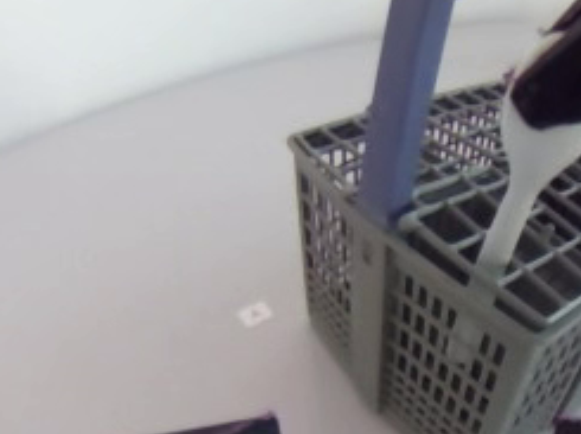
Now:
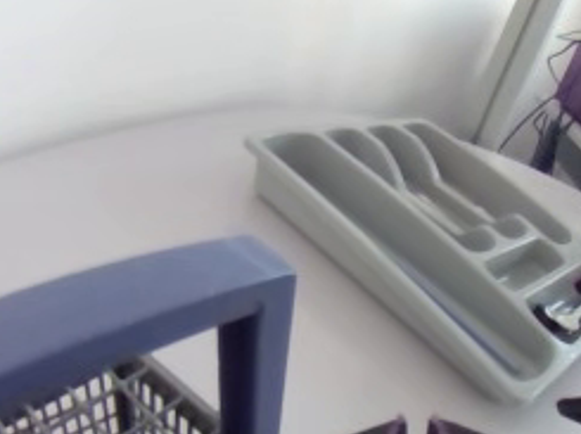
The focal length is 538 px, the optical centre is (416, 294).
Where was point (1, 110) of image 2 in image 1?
[331, 9]
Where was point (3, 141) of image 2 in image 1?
[332, 33]
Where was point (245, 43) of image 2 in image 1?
out of view
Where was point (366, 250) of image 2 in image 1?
out of view
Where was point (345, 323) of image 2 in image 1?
out of view
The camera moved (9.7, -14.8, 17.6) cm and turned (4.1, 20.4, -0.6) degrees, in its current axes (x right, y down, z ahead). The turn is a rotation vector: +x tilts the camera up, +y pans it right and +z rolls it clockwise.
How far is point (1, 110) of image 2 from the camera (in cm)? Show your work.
In image 1: (331, 9)
Lens distortion: too large to triangulate
Depth ≈ 40.5 cm
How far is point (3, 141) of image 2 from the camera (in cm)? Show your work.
In image 1: (332, 33)
Lens distortion: too large to triangulate
Depth ≈ 42.6 cm
